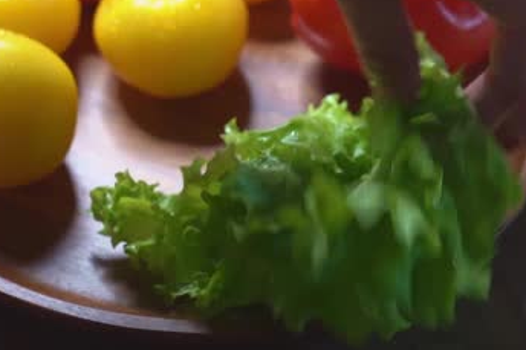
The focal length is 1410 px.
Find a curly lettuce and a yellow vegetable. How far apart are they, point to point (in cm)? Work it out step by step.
Curly lettuce: pixel (331, 216), depth ≈ 52.6 cm
Yellow vegetable: pixel (2, 109), depth ≈ 61.2 cm
Difference in the image plane ≈ 14.5 cm
Depth difference = 61.2 - 52.6 = 8.6 cm
Total distance = √(difference in the image plane² + depth difference²) = √(14.5² + 8.6²) = 16.9 cm
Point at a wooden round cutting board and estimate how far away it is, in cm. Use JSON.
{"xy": [109, 141], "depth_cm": 67.6}
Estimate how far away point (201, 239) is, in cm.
57.3
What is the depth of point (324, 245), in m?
0.521
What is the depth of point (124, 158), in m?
0.667
